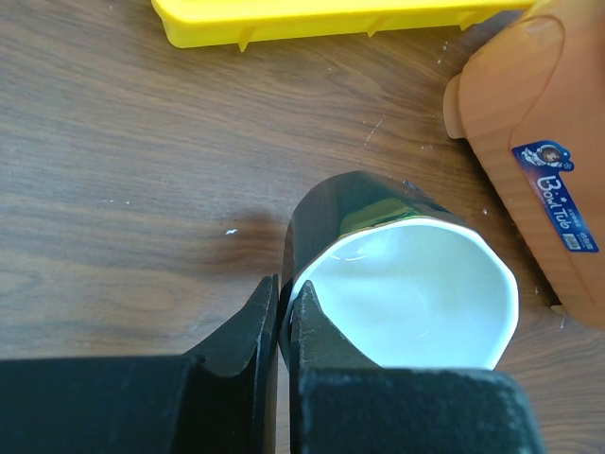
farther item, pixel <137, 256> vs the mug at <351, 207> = pixel <137, 256>
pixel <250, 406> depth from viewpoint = 6 cm
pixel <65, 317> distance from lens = 23 cm
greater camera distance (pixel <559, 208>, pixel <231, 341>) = pixel <559, 208>
